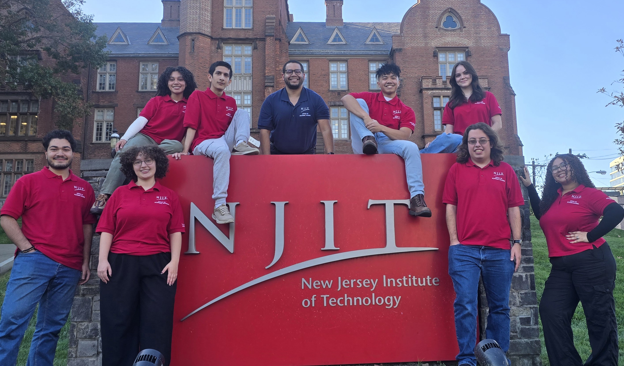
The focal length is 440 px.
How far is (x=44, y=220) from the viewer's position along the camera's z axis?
11.9 feet

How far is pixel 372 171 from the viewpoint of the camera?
4.49m

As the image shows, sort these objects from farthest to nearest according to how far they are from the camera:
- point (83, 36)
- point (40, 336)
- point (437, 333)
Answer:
point (83, 36) > point (437, 333) > point (40, 336)

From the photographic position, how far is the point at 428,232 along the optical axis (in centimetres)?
442

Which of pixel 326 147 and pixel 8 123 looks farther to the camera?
pixel 8 123

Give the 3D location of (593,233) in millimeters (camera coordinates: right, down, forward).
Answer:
(2458, 438, 3853)

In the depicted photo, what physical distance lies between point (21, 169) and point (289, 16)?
19536mm

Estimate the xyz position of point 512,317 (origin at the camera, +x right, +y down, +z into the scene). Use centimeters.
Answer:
(197, 132, 432)

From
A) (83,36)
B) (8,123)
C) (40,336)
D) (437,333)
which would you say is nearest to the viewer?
(40,336)

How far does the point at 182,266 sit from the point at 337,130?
68.0 ft

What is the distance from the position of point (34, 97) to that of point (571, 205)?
27.5m

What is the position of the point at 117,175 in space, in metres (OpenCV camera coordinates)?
(-1.80, -0.07, 4.02)

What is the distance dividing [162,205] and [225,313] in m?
1.29

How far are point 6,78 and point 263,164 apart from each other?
21.0 m

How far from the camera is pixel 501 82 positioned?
76.2 ft

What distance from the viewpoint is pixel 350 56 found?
24.8 m

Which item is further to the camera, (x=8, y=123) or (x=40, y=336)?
(x=8, y=123)

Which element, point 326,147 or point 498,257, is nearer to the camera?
point 498,257

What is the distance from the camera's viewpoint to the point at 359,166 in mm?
4498

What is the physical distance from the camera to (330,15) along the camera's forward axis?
28665 mm

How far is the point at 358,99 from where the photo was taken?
4.60 m

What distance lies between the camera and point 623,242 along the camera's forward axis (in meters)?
11.6

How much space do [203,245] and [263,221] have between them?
63cm
